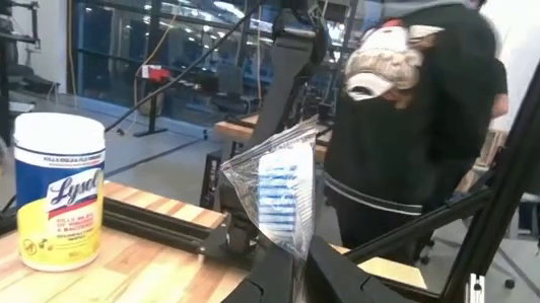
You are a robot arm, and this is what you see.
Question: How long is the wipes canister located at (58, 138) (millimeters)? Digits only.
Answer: 225

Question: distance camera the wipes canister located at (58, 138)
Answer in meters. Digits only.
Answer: 0.417

